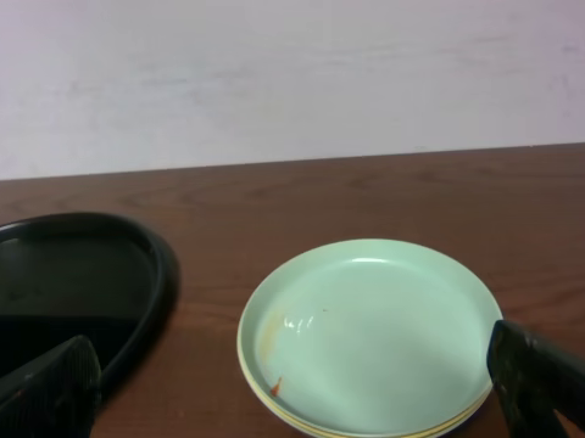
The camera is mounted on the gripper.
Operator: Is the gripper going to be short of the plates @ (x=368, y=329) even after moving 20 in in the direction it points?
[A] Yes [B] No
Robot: B
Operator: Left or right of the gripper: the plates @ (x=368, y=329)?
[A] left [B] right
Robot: B
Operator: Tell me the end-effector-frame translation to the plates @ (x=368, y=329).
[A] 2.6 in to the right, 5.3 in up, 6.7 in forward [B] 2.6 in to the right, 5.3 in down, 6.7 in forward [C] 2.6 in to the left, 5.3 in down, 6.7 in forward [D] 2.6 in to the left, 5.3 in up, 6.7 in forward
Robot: B
